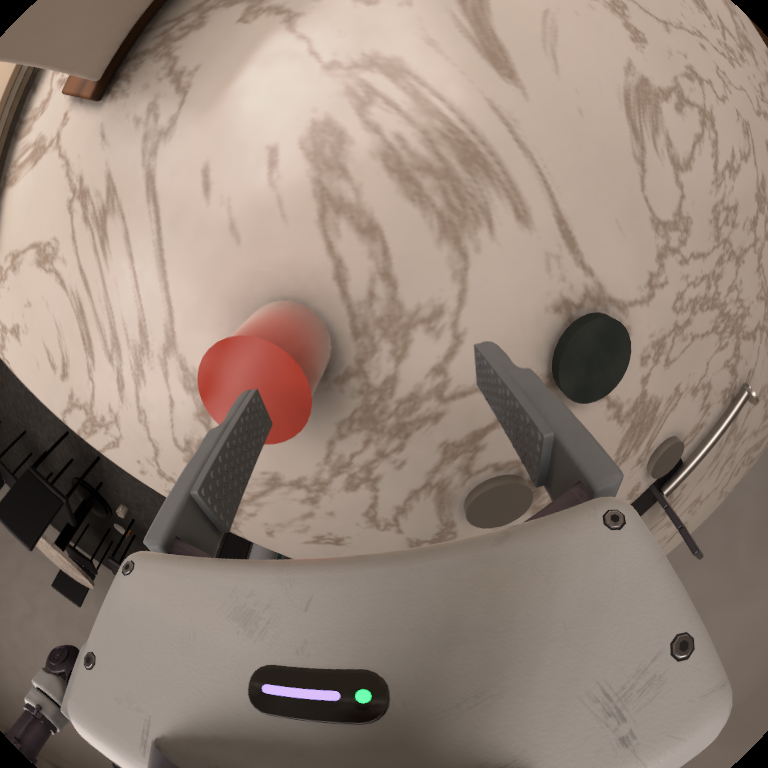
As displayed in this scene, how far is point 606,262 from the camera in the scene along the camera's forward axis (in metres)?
0.22

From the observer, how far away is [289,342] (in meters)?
0.19

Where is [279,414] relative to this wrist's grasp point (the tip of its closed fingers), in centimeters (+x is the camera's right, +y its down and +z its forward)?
(-5.9, 1.8, 4.6)

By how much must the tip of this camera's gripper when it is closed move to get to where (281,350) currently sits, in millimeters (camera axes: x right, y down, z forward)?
(-50, -20, 25)

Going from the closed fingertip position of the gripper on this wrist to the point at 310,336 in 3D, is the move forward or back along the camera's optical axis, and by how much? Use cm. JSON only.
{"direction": "forward", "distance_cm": 7.0}

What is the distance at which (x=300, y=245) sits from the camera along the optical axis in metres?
0.22

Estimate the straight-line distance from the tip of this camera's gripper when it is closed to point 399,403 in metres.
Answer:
0.15

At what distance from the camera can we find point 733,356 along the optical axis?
26.5 cm

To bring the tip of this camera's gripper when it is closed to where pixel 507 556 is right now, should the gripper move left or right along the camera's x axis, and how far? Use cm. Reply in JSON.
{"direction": "right", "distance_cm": 2.6}

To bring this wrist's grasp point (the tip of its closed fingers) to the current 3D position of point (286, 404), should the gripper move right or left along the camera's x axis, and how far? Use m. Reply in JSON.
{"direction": "left", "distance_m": 0.052}

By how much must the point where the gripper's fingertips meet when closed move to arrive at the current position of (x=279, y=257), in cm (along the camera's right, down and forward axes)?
(-7.6, -10.3, 8.1)

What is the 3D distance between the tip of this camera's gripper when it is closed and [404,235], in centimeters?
14.0

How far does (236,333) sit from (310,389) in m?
0.06

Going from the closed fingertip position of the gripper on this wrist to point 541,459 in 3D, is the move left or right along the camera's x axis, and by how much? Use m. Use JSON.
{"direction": "right", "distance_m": 0.054}

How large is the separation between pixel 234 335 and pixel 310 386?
6.0 cm

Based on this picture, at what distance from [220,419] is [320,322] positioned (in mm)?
108

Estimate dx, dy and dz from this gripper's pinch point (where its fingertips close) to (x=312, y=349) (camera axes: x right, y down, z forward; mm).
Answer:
(-41, -25, 65)

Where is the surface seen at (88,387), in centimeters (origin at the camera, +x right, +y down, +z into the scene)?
(-39.1, 0.5, 28.1)

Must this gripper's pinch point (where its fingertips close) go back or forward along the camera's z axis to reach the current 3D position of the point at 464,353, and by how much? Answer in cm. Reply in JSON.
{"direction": "forward", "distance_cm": 12.3}

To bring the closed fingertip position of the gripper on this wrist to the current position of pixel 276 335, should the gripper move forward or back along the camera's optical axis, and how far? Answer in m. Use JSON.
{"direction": "forward", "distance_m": 0.039}
